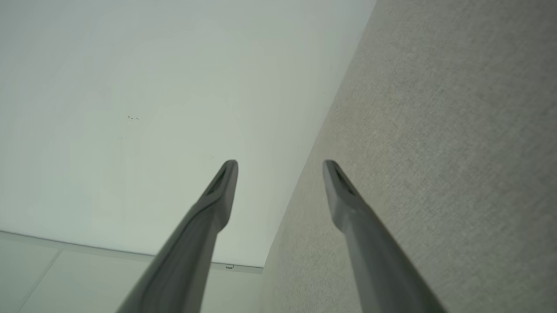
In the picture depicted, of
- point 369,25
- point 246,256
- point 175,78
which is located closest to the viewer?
point 369,25

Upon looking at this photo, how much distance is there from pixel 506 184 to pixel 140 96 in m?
0.76

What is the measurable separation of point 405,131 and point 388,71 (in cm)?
8.9

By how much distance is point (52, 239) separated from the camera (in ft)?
3.31

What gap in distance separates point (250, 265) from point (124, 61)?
3.430 feet

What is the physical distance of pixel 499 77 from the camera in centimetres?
12.9

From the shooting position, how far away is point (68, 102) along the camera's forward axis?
625mm

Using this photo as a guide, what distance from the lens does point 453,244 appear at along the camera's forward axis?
13.8 cm

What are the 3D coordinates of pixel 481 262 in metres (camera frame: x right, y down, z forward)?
(0.124, 0.066, 0.121)

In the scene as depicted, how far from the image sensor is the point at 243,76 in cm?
57.9

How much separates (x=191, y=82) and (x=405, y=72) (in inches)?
21.32

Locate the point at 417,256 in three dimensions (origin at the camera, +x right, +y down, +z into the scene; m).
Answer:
(0.110, 0.080, 0.162)

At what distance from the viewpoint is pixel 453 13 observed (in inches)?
6.81

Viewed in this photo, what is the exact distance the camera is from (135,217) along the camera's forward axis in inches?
35.59

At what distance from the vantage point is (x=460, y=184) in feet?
0.46

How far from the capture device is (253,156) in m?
0.72

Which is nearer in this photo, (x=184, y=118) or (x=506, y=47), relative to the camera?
(x=506, y=47)

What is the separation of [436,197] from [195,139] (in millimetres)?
665

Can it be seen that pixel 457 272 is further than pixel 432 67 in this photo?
No

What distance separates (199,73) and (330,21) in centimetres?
36.4

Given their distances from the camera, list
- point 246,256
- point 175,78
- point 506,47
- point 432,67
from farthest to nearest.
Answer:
point 246,256 > point 175,78 > point 432,67 > point 506,47

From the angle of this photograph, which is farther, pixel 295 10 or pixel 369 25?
pixel 295 10

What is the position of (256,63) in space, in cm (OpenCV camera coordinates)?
(-5.5, -24.3, 56.0)
